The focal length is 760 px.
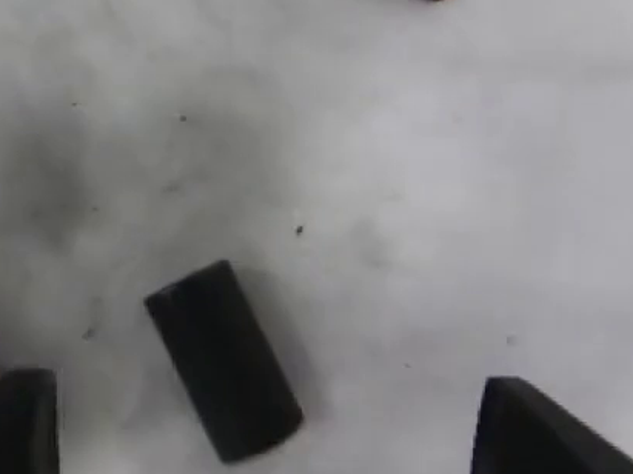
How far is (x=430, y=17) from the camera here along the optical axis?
166mm

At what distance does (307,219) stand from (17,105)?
0.203ft

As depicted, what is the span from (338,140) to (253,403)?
0.06m

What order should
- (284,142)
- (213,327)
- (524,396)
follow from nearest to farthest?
(524,396)
(213,327)
(284,142)

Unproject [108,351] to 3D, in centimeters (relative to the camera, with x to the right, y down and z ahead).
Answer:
(-4.0, 2.2, 14.6)

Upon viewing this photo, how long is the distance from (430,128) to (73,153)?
74mm

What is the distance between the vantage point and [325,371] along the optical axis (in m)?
0.15

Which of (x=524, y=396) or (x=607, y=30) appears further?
(x=607, y=30)

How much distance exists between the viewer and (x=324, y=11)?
0.527 ft

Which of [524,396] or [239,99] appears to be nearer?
[524,396]

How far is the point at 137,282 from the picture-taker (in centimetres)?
14.8

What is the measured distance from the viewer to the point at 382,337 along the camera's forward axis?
6.23 inches

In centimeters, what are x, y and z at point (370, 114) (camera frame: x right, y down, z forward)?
(1.1, -2.6, 16.1)

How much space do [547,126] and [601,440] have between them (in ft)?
0.29

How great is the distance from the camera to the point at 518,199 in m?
0.17

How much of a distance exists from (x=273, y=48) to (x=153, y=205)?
4.1 centimetres

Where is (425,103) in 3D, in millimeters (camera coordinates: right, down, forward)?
(23, -28, 164)

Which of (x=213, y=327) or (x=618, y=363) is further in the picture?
(x=618, y=363)

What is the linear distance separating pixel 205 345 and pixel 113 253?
0.03 m

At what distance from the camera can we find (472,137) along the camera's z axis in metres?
0.17

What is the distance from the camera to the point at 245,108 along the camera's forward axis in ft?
0.51

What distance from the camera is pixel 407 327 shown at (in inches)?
6.28

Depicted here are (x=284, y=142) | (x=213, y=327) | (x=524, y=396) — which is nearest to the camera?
(x=524, y=396)
